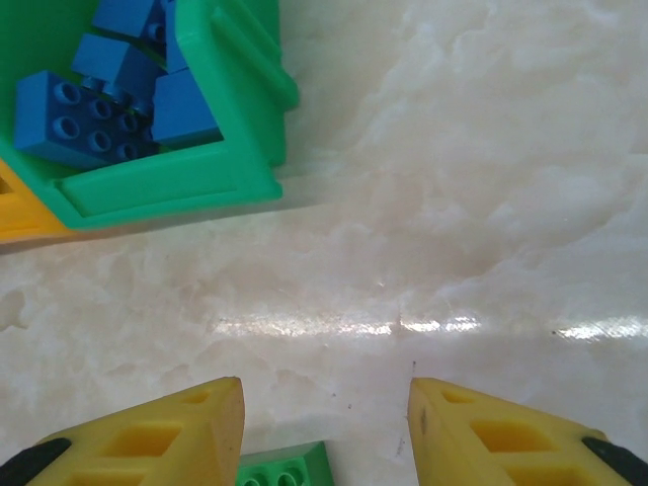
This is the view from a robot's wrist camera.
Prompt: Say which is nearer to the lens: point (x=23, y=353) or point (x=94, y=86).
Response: point (x=94, y=86)

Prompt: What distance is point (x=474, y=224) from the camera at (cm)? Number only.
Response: 15.8

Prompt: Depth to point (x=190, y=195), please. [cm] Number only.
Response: 17.1

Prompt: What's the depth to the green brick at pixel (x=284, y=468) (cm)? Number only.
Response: 15.5

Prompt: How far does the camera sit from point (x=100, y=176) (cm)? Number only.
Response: 17.7

